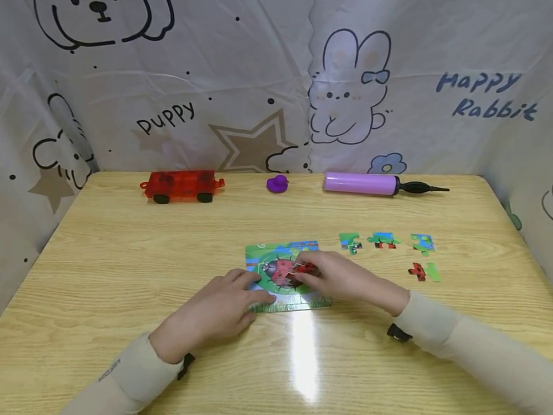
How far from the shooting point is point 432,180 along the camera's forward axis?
0.686m

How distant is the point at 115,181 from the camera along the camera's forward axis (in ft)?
2.316

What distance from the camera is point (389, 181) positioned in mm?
640

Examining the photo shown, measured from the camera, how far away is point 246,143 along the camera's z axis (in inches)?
25.66

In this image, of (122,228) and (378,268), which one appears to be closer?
(378,268)

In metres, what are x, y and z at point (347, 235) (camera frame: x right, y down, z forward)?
(0.149, 0.066, 0.600)

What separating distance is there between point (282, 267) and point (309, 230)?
4.46 inches

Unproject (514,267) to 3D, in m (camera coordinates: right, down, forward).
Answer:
(0.456, 0.127, 0.548)

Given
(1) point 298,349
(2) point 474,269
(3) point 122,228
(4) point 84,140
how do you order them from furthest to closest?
1. (4) point 84,140
2. (3) point 122,228
3. (2) point 474,269
4. (1) point 298,349

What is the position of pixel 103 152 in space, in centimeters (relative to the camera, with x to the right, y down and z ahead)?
(-42.7, -15.1, 69.2)

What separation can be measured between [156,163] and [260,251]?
375 mm

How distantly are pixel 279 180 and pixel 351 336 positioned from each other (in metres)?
0.386

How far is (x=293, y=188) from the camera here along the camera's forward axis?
0.690 m

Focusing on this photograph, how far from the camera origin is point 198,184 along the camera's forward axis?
655 mm

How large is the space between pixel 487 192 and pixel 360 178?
0.302 m

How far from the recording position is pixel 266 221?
0.628 metres

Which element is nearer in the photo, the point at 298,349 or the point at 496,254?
the point at 298,349

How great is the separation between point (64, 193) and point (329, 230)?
1.978ft

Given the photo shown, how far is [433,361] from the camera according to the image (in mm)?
451

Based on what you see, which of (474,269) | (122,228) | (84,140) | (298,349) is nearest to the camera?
(298,349)

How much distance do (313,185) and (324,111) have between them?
0.193m

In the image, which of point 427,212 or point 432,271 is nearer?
point 432,271

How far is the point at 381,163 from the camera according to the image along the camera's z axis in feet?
2.282
